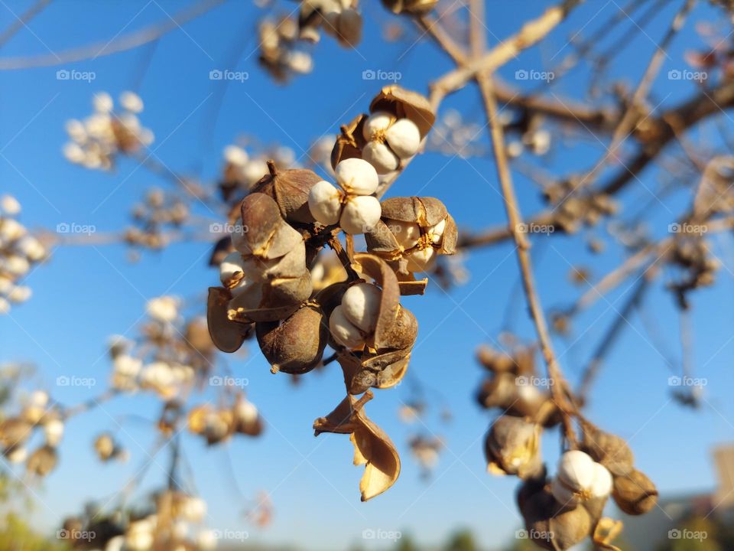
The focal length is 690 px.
Input: What size is the seed pod cluster at [387, 131] along its longest edge?
Output: 2.1 centimeters.
Input: Tell me how wide the brown seed pod husk at [294, 340] is.
Output: 1.1 centimeters.
Input: Tell me how far it is between the seed pod cluster at [387, 131] and the open seed pod at [364, 445].
Output: 5.5 centimeters.
Input: how long is the thing, the open seed pod at [364, 445]
Output: 1.6 centimeters.
Input: The open seed pod at [364, 445] is how far from the camera?
Output: 11.5 centimeters.
